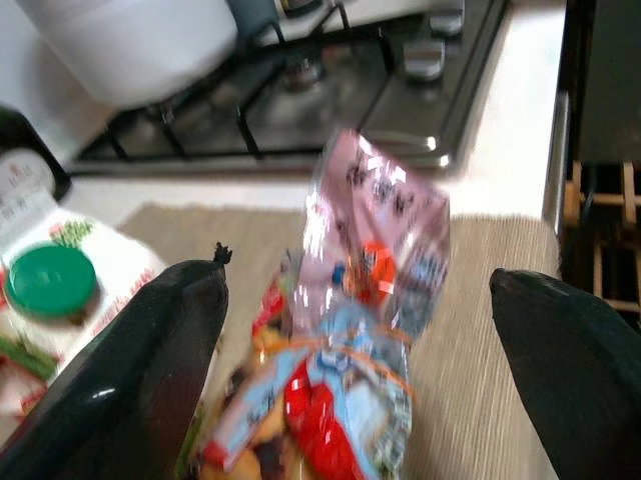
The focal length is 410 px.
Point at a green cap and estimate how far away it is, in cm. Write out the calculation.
Pixel: (51, 280)
Edges: (46, 320), (59, 244)
Size in pixels = √((59 - 46)² + (320 - 244)²) = 77 px
Real size ≈ 2.9 cm
Depth = focal length × real size / size in pixels = 410 × 2.9 / 77 = 15.4 cm
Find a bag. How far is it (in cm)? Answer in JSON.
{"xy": [366, 330], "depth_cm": 14.4}
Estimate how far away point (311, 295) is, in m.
0.151
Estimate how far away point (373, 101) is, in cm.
32.5
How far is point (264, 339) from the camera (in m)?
0.155
